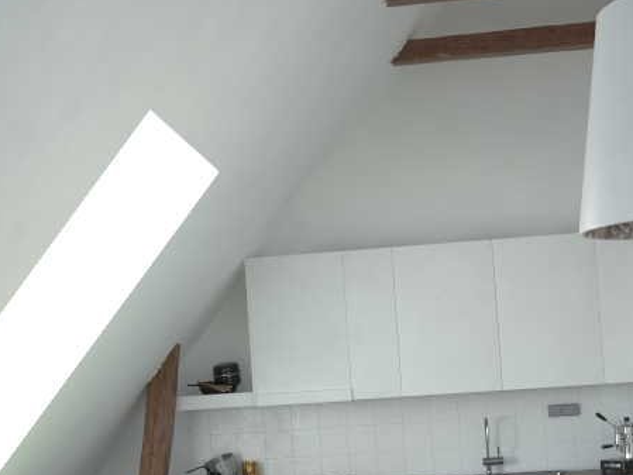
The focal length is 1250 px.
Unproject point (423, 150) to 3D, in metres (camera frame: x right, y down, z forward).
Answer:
(0.69, -0.56, 8.09)

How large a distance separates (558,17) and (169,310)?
325 cm

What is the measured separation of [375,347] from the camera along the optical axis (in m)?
7.54

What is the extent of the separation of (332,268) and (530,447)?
1.71m

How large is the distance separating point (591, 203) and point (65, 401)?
144 inches

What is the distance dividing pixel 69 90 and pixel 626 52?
5.09 ft

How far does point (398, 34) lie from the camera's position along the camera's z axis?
7.37 meters

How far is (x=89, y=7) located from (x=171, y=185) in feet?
7.97

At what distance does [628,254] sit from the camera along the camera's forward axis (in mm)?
7460

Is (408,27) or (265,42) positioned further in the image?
(408,27)

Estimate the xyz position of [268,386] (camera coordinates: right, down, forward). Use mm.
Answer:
(-292, 911, 7569)

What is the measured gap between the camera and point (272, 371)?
7.57 meters

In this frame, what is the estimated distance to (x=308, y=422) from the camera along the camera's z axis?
7982mm

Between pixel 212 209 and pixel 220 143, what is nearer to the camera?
pixel 220 143

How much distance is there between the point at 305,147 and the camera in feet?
23.3

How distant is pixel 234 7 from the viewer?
14.3 feet

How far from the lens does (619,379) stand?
7.39 metres

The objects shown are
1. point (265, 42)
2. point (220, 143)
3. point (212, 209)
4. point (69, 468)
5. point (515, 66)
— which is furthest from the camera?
point (515, 66)

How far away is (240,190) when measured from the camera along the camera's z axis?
632 cm

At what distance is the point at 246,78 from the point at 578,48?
3.29 m

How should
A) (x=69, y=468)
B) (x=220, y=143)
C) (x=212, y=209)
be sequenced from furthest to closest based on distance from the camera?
(x=69, y=468) > (x=212, y=209) > (x=220, y=143)

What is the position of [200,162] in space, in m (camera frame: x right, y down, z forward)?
(-0.50, -0.32, 5.39)

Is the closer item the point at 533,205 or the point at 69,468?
the point at 69,468
